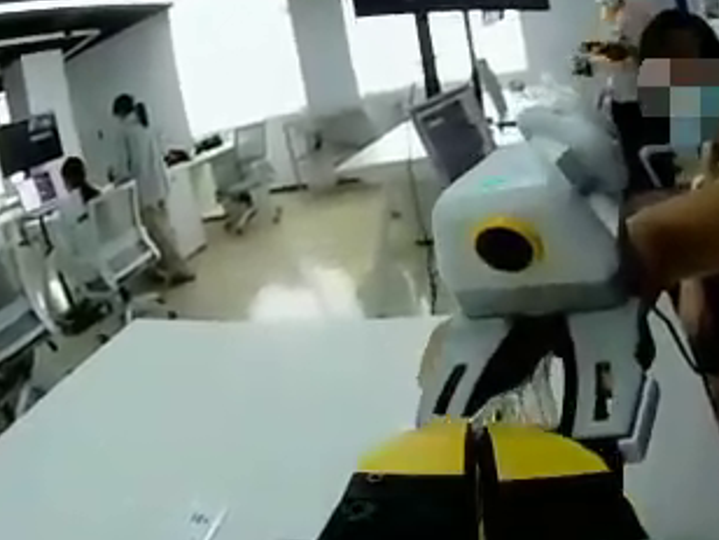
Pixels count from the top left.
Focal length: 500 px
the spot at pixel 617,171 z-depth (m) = 0.18
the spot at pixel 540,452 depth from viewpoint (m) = 0.09
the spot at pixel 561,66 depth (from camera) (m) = 3.97
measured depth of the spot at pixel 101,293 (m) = 2.78
